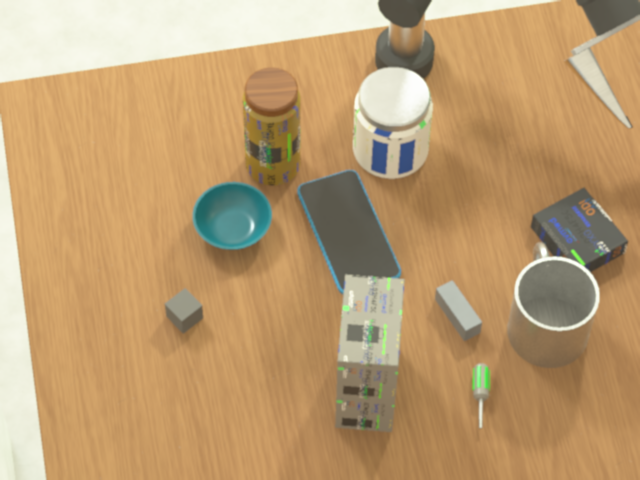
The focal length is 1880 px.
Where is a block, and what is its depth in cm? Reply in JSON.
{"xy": [184, 310], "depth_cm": 202.2}
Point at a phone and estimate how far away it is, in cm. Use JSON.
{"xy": [347, 228], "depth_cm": 210.1}
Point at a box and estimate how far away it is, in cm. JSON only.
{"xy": [369, 353], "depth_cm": 185.8}
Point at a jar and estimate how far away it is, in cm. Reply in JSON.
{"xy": [392, 122], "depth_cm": 205.7}
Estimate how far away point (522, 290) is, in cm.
202.3
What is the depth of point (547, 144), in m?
2.173
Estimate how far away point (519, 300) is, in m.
2.038
